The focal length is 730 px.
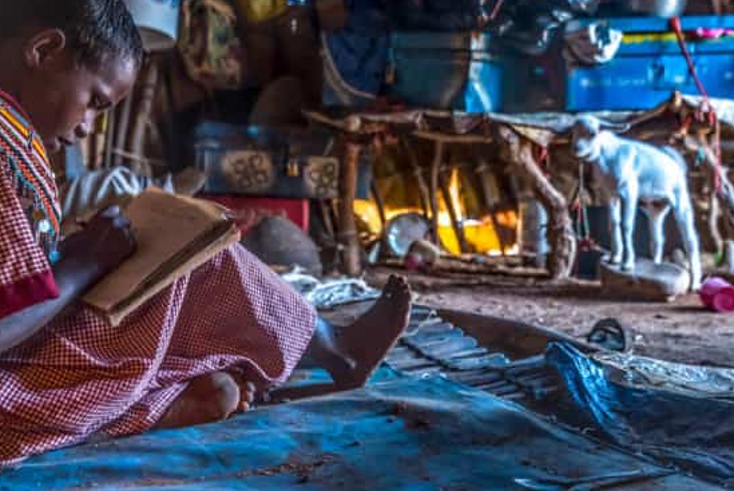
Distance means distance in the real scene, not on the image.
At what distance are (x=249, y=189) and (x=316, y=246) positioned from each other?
1.27 metres

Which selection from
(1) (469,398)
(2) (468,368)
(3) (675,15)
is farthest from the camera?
(3) (675,15)

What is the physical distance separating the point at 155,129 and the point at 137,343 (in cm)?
700

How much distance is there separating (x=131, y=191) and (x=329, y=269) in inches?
94.9

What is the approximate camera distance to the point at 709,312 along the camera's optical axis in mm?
4609

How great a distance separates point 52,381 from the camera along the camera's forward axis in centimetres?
133

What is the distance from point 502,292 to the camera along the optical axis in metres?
5.54

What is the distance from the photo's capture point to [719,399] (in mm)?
1547

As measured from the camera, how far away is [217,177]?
727 centimetres

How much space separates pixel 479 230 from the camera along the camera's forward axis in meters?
8.84

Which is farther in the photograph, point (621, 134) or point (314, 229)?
point (314, 229)

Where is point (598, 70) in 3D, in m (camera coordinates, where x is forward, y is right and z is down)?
(6.69, 2.17, -1.64)

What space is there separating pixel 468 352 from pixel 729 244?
15.8 feet

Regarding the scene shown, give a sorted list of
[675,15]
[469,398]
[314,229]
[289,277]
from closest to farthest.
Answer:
[469,398]
[289,277]
[675,15]
[314,229]

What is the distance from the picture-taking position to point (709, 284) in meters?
4.67

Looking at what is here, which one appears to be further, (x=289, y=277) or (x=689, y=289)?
(x=689, y=289)

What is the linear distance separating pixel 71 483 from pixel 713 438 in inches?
46.2

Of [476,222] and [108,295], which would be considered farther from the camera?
[476,222]

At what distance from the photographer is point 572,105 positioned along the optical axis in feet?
22.2

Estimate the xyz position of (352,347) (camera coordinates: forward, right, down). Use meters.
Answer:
(1.89, -0.03, 0.26)

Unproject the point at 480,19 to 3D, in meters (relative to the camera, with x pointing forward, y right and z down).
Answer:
(6.65, 1.06, -2.09)

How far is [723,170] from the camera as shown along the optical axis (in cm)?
602

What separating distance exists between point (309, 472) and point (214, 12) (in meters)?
6.95
